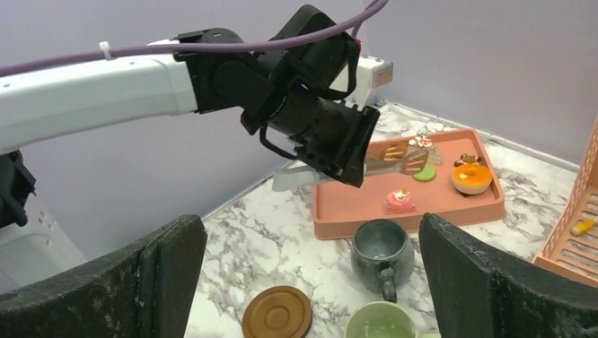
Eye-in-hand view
For this image, determine the depth of the spot at pixel (427, 220). Answer in cm.
=> Roughly 13.5 cm.
Between the spot at pixel (501, 229) and the spot at pixel (30, 320), which is nearer the lens?
=> The spot at pixel (30, 320) is closer to the camera.
So how far away from us is the spot at pixel (498, 164) in this picture, in cm?
=> It's about 74.7 cm away.
how far away is the spot at pixel (54, 225) from the camera in this shot
Answer in cm.
=> 41.5 cm, roughly.
